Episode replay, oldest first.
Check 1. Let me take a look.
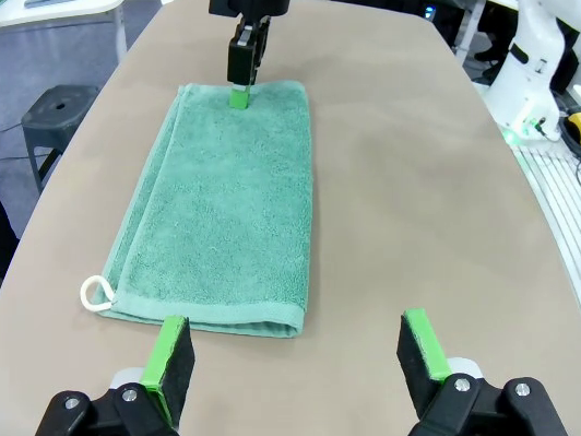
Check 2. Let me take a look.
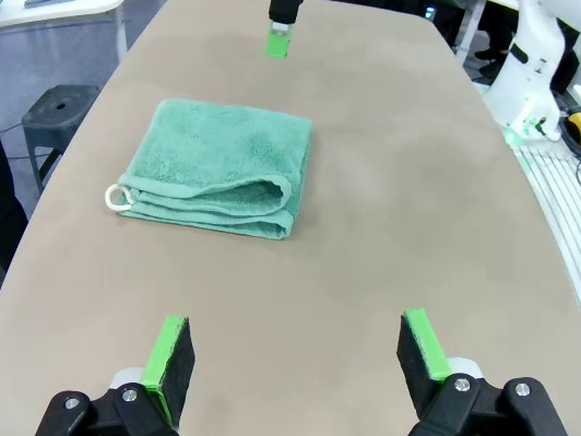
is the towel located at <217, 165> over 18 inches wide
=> no
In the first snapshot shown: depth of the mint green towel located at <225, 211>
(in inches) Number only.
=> 15.2
